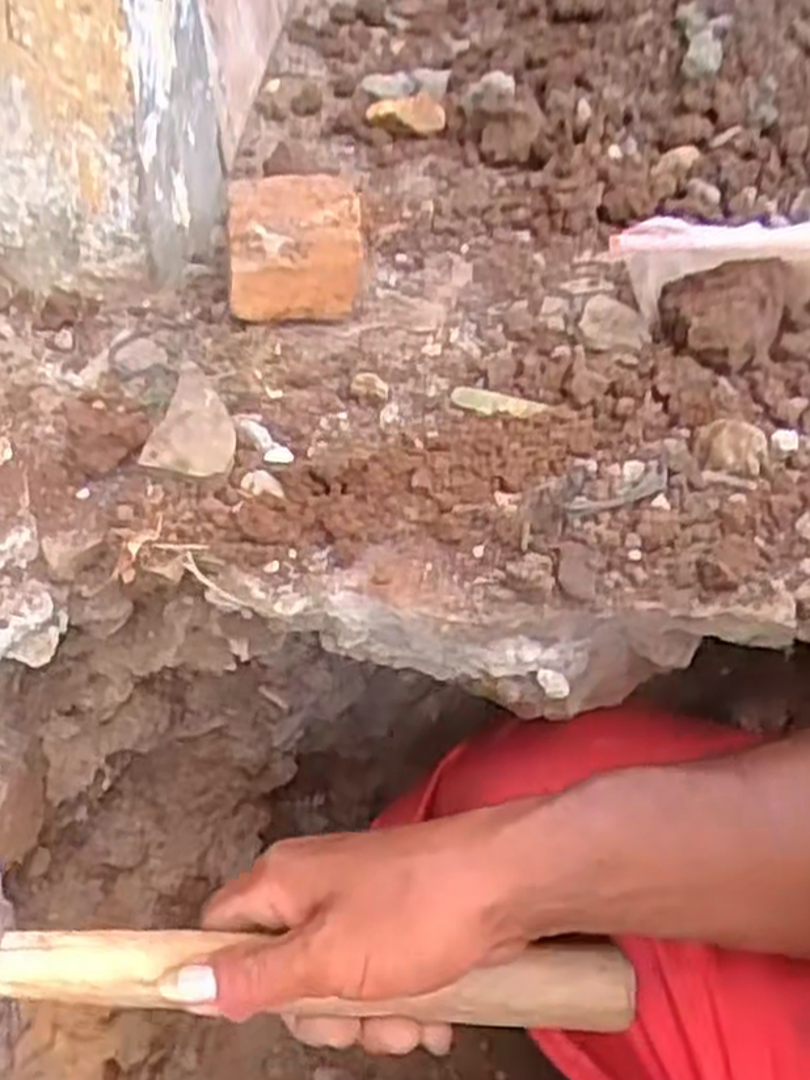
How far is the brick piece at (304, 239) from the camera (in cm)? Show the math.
Edge pixels: (296, 174), (296, 321)
True size ≈ 7.5 cm
Size in pixels = 321 − 174 = 147 px
Focal length ≈ 1040 px
Depth = focal length × true size / size in pixels = 1040 × 7.5 / 147 = 53.1 cm
